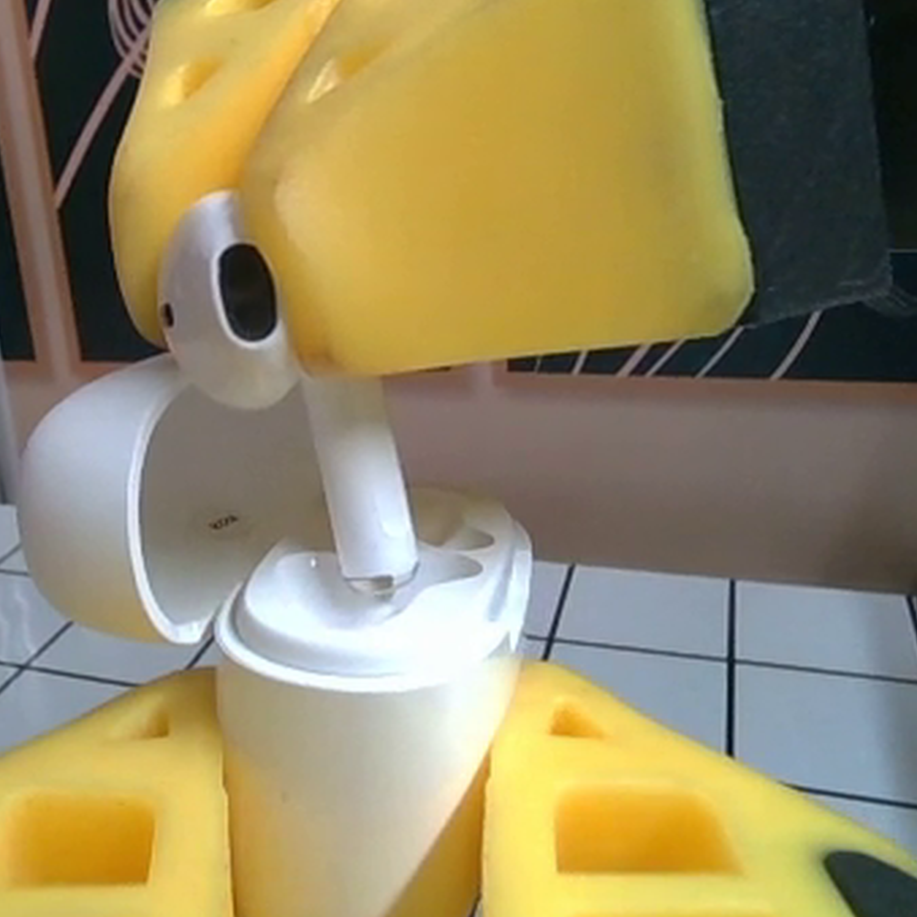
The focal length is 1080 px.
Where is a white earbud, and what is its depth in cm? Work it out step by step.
Pixel: (337, 462)
Edge pixels: (171, 238), (416, 553)
Size in the image = √((416 - 171)² + (553 - 238)²) = 399 px
Actual size ≈ 2.9 cm
Distance = focal length × actual size / size in the image = 1080 × 2.9 / 399 = 7.8 cm
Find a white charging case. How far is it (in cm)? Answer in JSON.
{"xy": [359, 801], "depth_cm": 7.1}
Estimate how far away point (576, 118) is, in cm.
7.2
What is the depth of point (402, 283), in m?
0.073
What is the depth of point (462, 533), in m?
0.089
